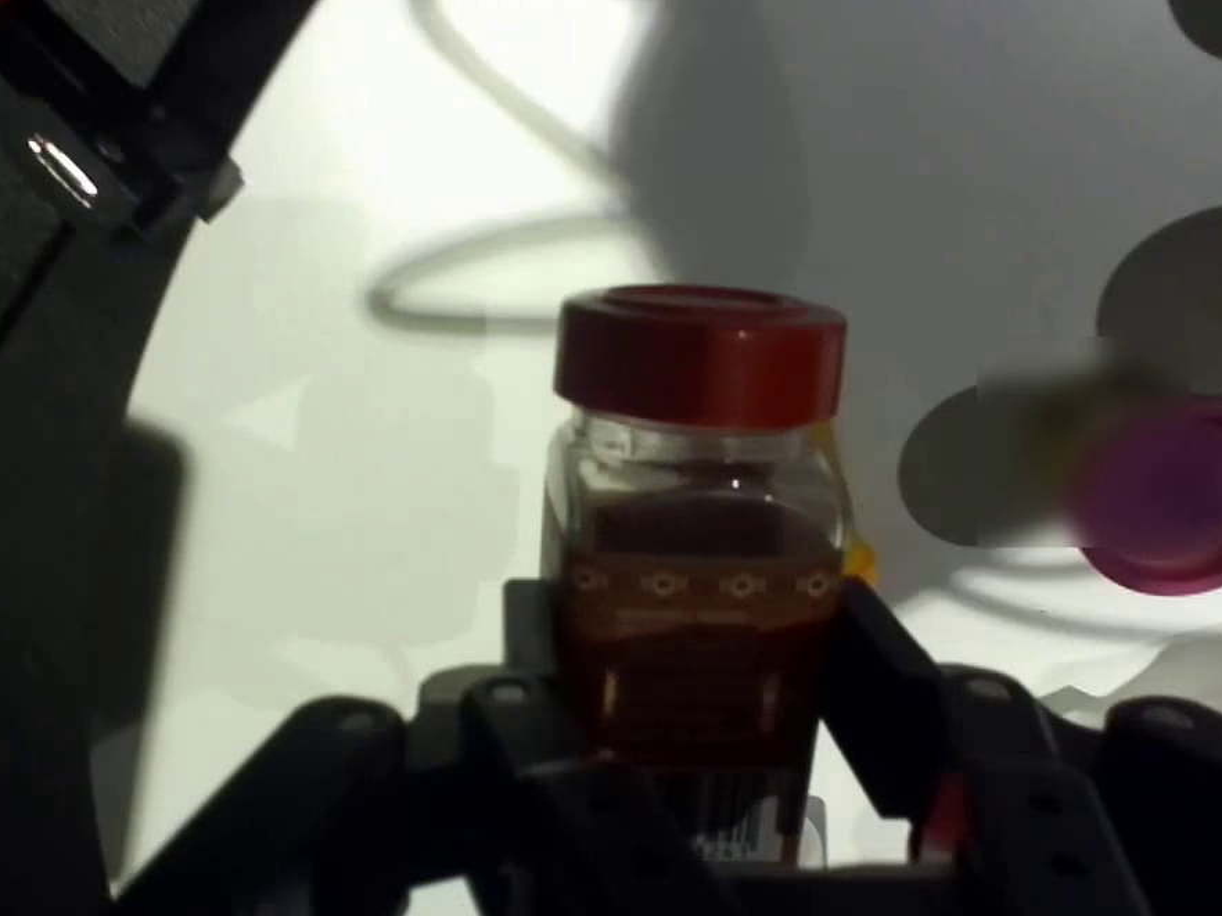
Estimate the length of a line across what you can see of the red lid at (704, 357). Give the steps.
True size ≈ 4.1 cm
Opposite edges: (557, 344), (841, 369)
Size in pixels = √((841 - 557)² + (369 - 344)²) = 285 px
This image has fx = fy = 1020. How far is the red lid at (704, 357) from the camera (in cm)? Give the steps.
Distance from the camera = focal length · true size / size in pixels = 1020 · 4.1 / 285 = 14.7 cm
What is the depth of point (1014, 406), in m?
0.293
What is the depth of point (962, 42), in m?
0.256
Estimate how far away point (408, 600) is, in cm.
35.1
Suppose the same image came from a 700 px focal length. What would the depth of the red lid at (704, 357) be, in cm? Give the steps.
Distance from the camera = focal length · true size / size in pixels = 700 · 4.1 / 285 = 10.1 cm
